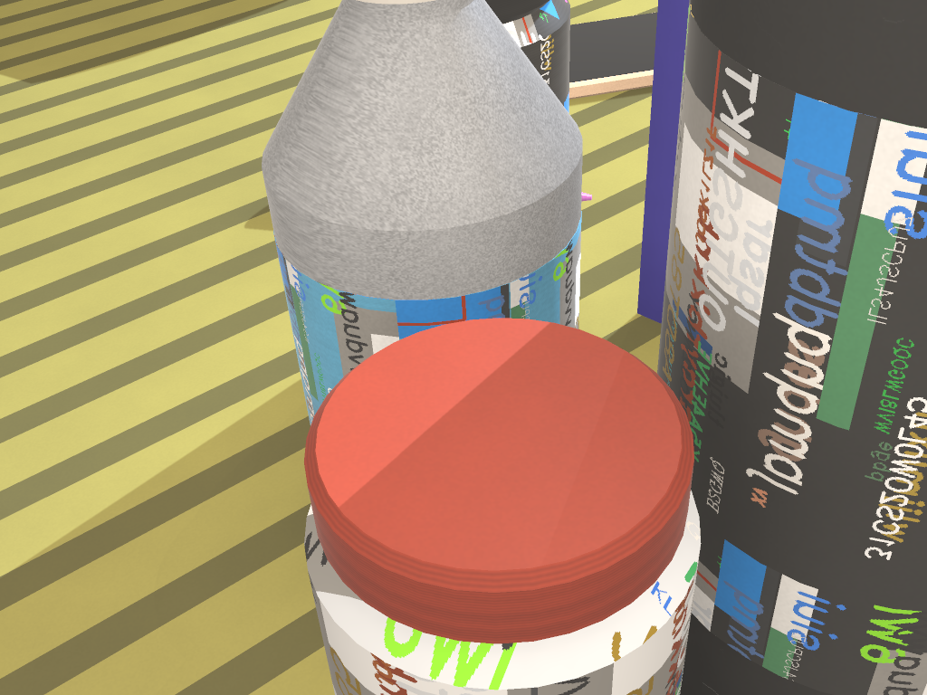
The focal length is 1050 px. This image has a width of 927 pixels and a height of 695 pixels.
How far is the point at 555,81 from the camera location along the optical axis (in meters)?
0.272

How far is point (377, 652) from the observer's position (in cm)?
15.1

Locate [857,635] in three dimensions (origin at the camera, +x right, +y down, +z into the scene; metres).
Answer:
(0.069, 0.051, 0.184)

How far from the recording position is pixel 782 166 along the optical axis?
0.471 ft

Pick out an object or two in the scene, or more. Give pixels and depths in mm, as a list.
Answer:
- jar [502, 517]: 144 mm

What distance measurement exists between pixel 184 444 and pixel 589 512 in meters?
0.201

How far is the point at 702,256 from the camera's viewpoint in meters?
0.168

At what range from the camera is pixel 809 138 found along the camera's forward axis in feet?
0.454

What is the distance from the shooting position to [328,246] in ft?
0.669

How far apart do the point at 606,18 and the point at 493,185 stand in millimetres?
400

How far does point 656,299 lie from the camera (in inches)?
13.70

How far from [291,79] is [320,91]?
33.6cm

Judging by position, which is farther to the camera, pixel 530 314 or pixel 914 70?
pixel 530 314

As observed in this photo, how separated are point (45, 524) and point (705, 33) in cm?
22.9

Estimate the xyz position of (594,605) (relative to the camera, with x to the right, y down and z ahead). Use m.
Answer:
(0.018, 0.035, 0.142)

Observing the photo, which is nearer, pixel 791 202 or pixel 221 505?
pixel 791 202

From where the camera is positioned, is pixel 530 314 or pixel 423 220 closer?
pixel 423 220

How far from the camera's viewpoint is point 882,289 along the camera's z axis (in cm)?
14.3
